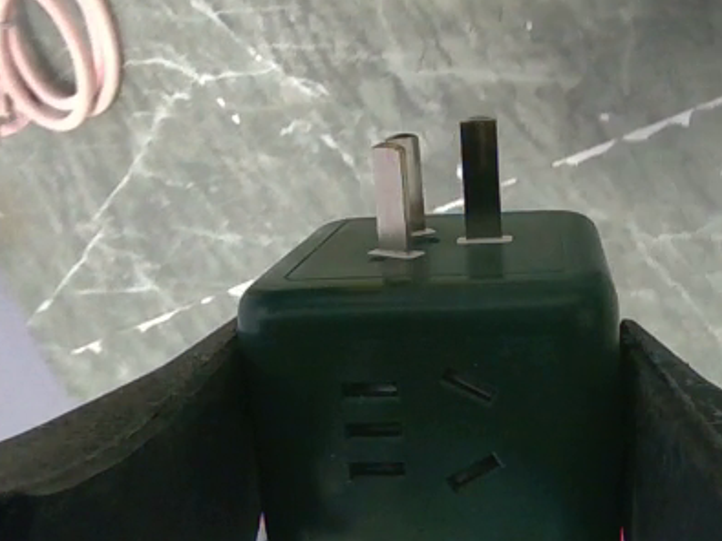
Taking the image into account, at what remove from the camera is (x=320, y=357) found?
0.114 metres

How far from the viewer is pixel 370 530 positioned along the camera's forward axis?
119 mm

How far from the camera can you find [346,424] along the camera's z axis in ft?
0.379

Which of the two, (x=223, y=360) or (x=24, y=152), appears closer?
(x=223, y=360)

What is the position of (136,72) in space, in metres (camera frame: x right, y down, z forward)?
(-0.105, -0.095, 0.391)

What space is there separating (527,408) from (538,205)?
0.533 ft

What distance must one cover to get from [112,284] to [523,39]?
1.111 ft

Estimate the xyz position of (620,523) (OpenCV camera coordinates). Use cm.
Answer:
(4.0, 3.9, 11.8)

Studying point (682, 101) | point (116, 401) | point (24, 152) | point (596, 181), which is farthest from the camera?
point (24, 152)

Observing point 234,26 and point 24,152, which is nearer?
point 234,26

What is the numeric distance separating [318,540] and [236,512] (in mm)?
13

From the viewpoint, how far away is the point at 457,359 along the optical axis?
10.8cm

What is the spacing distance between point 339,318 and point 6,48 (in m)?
0.394

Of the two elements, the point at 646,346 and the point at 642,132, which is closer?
the point at 646,346

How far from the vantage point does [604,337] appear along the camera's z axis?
10.7 cm

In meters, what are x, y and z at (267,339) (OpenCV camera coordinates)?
(-0.013, 0.010, 0.116)

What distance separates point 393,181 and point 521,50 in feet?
0.434

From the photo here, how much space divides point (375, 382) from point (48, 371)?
569 millimetres

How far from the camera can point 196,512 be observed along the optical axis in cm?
10.5

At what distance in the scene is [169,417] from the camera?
0.098 m

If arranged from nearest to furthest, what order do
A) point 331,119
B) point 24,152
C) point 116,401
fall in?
point 116,401, point 331,119, point 24,152

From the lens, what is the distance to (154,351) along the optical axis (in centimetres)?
50.2

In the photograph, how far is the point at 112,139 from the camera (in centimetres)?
43.2
